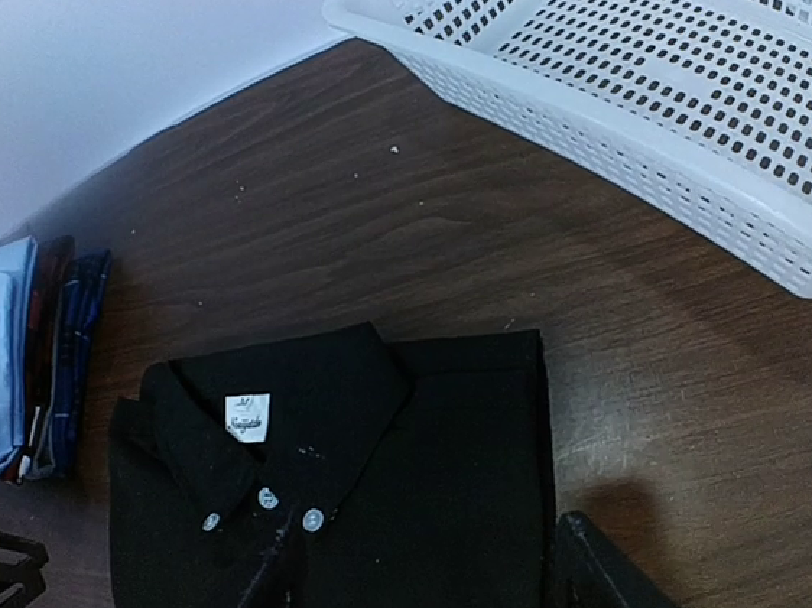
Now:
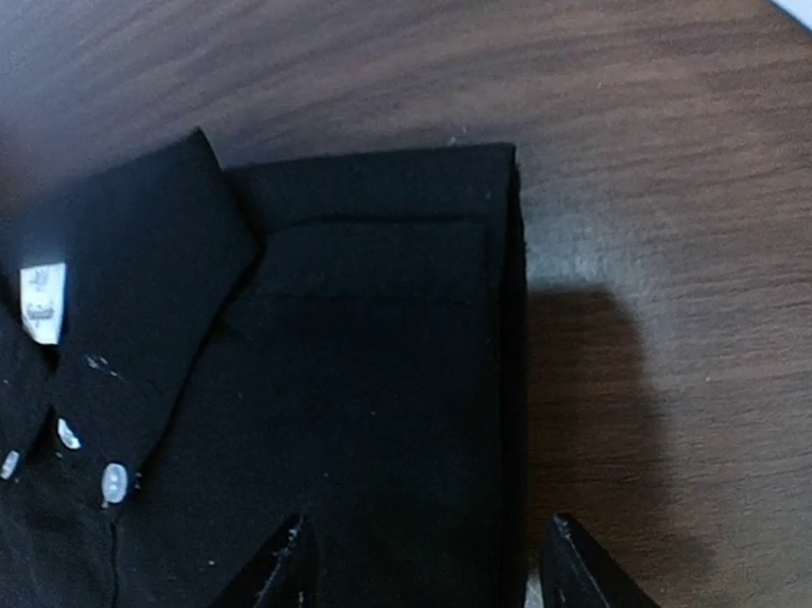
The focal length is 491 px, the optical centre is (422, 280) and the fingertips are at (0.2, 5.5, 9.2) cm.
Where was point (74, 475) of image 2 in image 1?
[267, 526]
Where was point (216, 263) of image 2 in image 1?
[388, 394]
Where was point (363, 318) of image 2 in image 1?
[471, 418]
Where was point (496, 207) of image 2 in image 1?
[531, 362]
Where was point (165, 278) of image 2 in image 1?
[356, 402]
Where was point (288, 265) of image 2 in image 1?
[429, 394]
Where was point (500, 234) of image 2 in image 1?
[534, 375]
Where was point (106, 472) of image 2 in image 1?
[306, 515]
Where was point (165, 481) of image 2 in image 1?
[350, 515]
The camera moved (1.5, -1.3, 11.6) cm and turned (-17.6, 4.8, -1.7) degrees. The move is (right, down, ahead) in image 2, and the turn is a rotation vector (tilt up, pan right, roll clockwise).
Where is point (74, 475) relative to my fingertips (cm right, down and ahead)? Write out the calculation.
Match in image 1: (267, 526)
Lens distortion: too large to triangulate
Estimated depth ≈ 12.7 cm
Right of the camera ≈ -11.7 cm
Down from the camera ≈ 6.6 cm
From the fingertips = (right, down, depth) - fingertips = (-11.7, 6.6, 12.7) - (0.2, 5.5, 9.2) = (-11.9, 1.1, 3.5) cm
If I closed now, would that point be between the fingertips? no
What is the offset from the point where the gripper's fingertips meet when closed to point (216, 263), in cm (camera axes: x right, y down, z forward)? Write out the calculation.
Match in image 1: (388, 394)
Lens distortion: too large to triangulate
Estimated depth ≈ 11.1 cm
Right of the camera ≈ -5.0 cm
Down from the camera ≈ -0.4 cm
From the fingertips = (right, down, depth) - fingertips = (-5.0, -0.4, 11.1) - (0.2, 5.5, 9.2) = (-5.2, -5.9, 1.9) cm
If I closed now, would that point be between the fingertips? no
